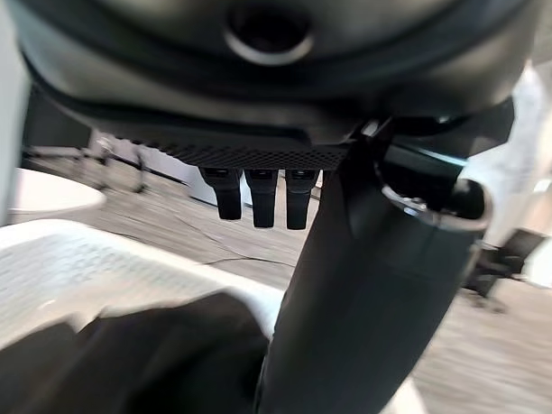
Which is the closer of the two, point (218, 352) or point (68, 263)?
point (218, 352)
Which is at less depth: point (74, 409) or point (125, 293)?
point (74, 409)
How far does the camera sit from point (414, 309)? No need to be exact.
7 centimeters
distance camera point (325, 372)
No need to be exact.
8 centimeters
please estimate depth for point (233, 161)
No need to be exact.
8 centimeters
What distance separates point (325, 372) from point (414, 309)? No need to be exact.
3 centimeters
